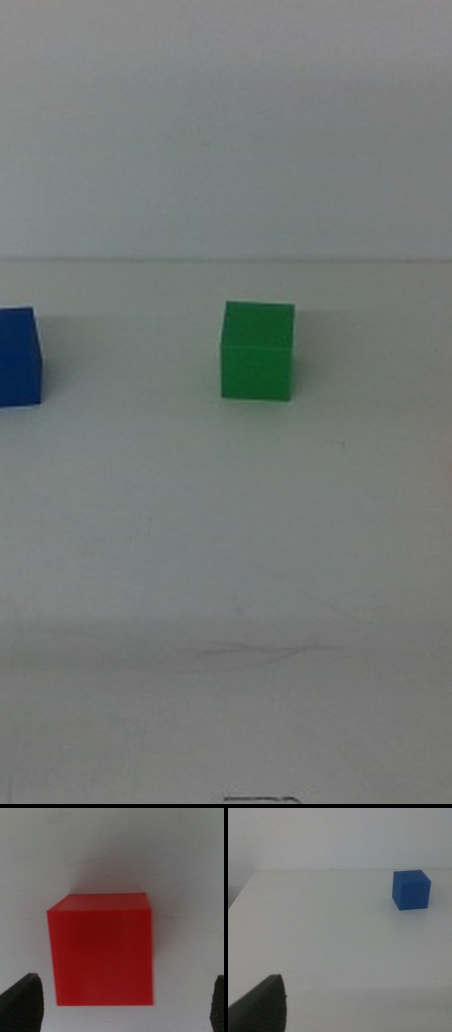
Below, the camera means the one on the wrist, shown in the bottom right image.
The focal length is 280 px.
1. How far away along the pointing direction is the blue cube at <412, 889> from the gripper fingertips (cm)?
That'd be 35.0 centimeters.
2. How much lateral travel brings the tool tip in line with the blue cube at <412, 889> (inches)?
I'd say 2.9 inches right.
